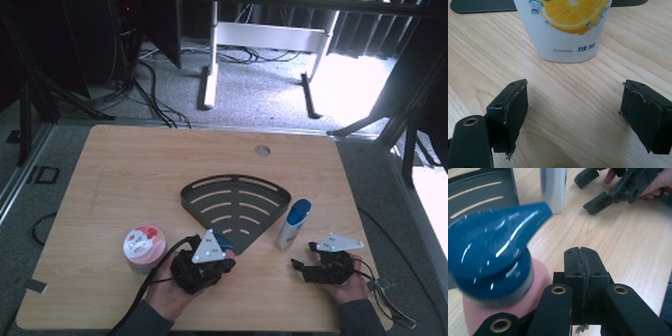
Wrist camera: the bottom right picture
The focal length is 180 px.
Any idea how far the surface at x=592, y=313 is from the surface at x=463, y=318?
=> 16.6 cm
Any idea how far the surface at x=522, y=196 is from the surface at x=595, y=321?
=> 26.7 cm
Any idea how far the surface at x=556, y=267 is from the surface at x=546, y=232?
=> 6.0 cm
